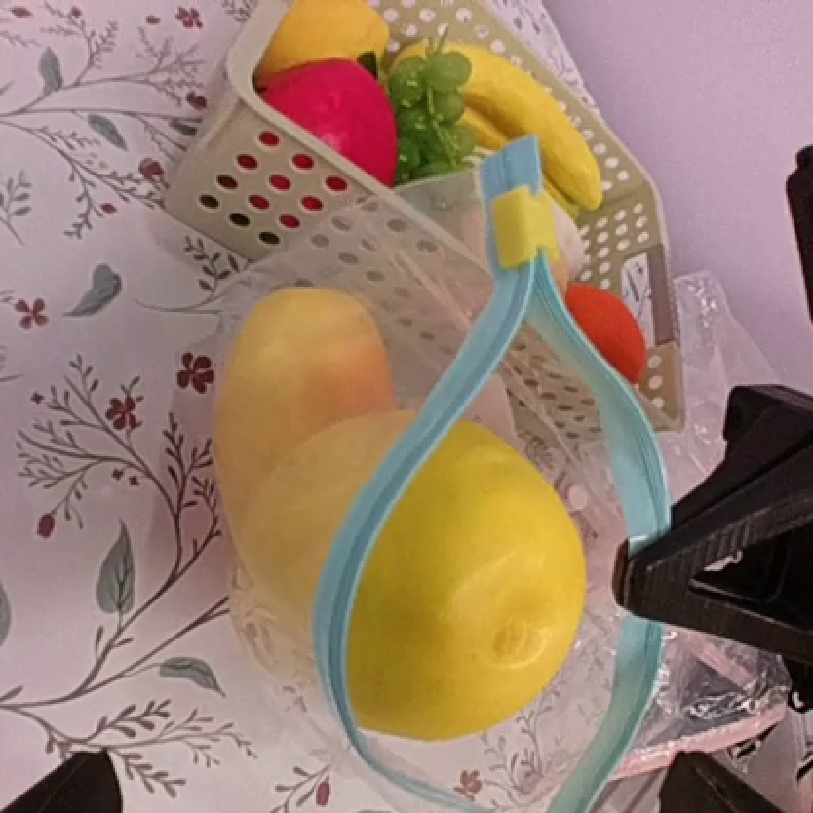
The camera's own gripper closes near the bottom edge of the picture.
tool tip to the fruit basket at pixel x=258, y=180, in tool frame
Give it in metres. 0.049 to the left, 0.082 up, 0.186 forward
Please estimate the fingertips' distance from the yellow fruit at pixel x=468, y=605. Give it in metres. 0.043
